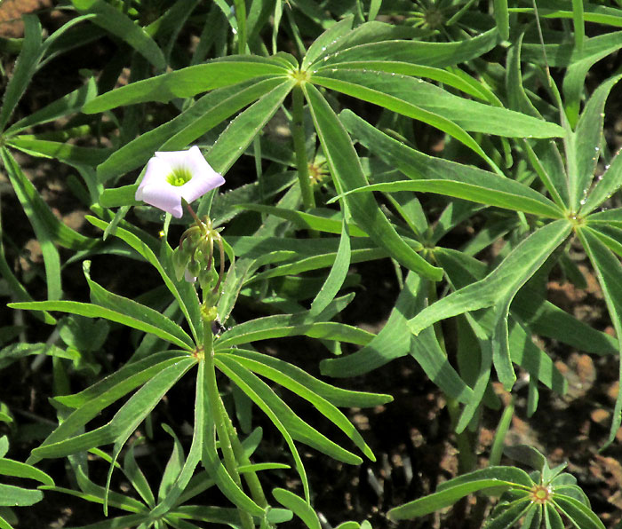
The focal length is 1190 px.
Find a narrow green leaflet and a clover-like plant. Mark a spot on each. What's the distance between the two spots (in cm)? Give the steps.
Narrow green leaflet: at (436, 102), depth: about 19.3 cm
Clover-like plant: at (514, 495), depth: about 21.2 cm
Difference in the image plane: about 7.0 cm
Depth difference = 21.2 - 19.3 = 1.9 cm
Straight-line distance = sqrt(difference in the image plane^2 + depth difference^2) = sqrt(7.0^2 + 1.9^2) = 7.3 cm
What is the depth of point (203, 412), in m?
0.191
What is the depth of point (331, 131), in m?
0.193
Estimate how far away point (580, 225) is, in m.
0.196
